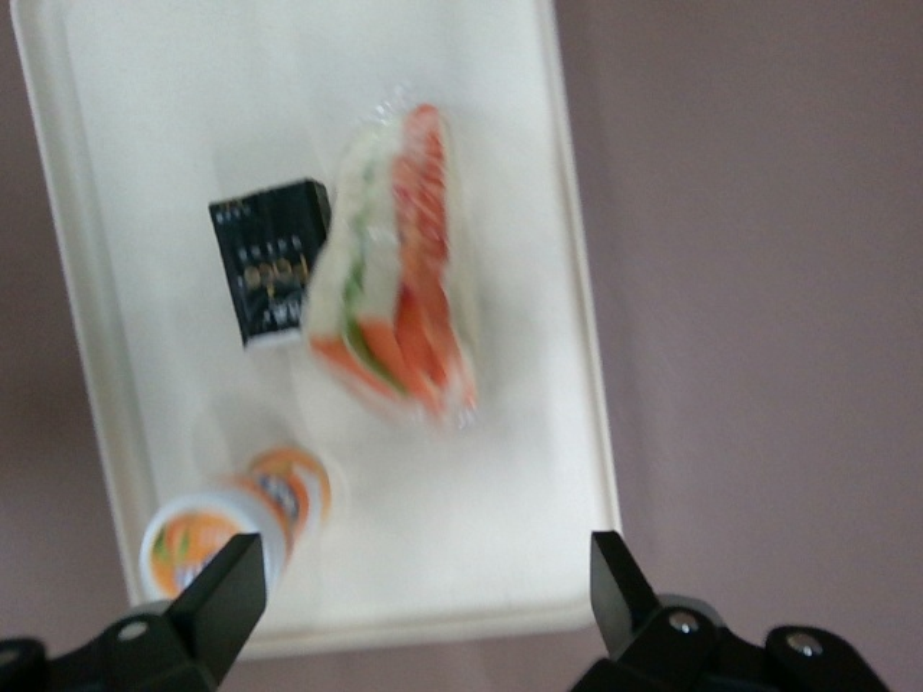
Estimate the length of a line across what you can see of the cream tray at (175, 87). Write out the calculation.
Real size ≈ 27.4 cm
Edge pixels: (79, 341), (588, 276)
Size in pixels = √((588 − 79)² + (341 − 276)²) = 513 px
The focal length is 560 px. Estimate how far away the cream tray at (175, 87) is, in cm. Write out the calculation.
Depth = focal length × real size / size in pixels = 560 × 27.4 / 513 = 29.9 cm
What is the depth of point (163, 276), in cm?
29.5
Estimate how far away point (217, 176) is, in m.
0.289
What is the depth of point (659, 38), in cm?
26.9
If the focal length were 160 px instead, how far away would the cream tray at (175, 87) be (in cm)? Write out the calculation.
Depth = focal length × real size / size in pixels = 160 × 27.4 / 513 = 8.5 cm
